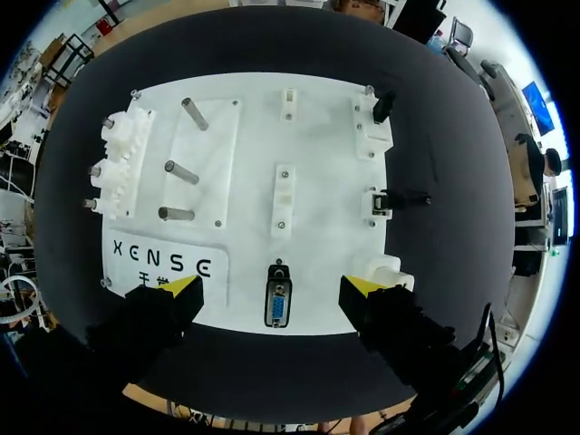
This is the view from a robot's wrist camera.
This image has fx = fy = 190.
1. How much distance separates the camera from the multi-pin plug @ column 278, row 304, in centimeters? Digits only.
10.4
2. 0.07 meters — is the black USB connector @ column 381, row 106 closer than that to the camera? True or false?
False
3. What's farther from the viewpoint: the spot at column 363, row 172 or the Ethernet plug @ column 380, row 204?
spot at column 363, row 172
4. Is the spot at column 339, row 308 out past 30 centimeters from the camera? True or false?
False
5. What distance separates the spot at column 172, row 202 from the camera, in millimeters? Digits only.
147
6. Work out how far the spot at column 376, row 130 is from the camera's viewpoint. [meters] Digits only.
0.139
